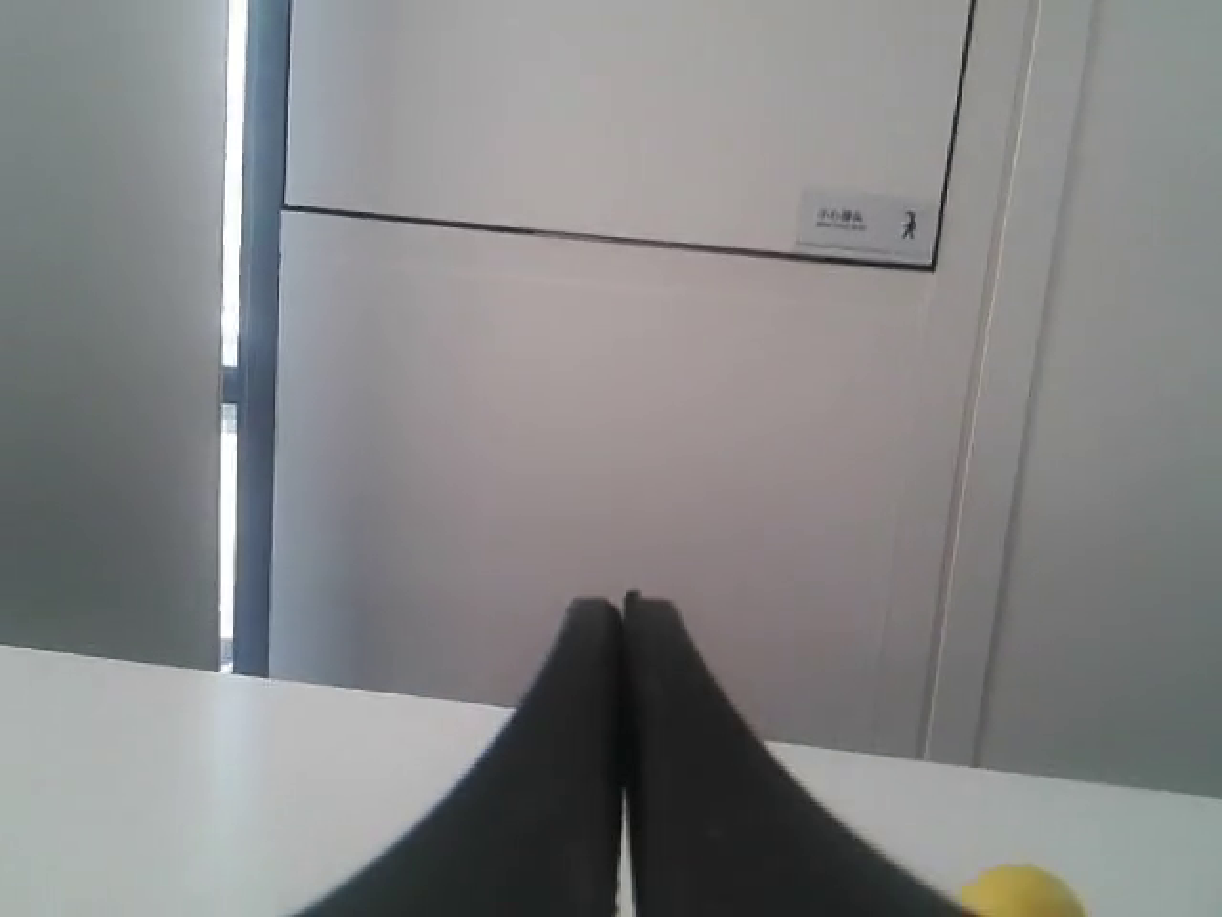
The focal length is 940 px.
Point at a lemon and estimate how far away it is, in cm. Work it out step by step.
Location: (1016, 891)
Edge pixels: (963, 890), (1072, 890)
Apparent span = 1072 - 963 = 109 px
Physical span ≈ 5.6 cm
Distance from the camera = focal length * physical span / apparent span = 940 * 5.6 / 109 = 48.3 cm
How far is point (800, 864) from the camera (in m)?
0.065
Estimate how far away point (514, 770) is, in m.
0.078
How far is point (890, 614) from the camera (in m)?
0.986
